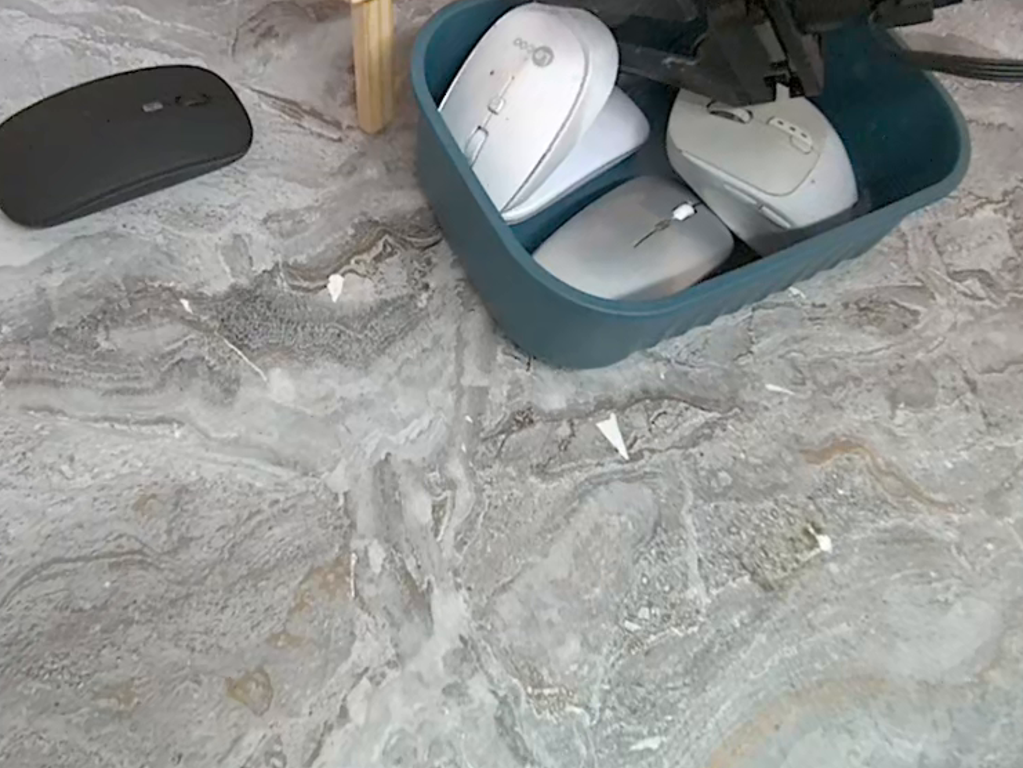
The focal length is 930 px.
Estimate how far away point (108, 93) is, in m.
0.400
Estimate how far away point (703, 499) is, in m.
0.369
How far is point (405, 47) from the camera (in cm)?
47.0
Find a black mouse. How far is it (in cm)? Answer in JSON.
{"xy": [126, 133], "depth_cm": 39.0}
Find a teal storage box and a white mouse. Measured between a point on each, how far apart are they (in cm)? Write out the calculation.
Teal storage box: at (891, 111), depth ≈ 44.5 cm
White mouse: at (761, 156), depth ≈ 39.6 cm
Difference across the image ≈ 8.2 cm
Depth difference = 44.5 - 39.6 = 4.9 cm
Total distance = √(difference across the image² + depth difference²) = √(8.2² + 4.9²) = 9.6 cm
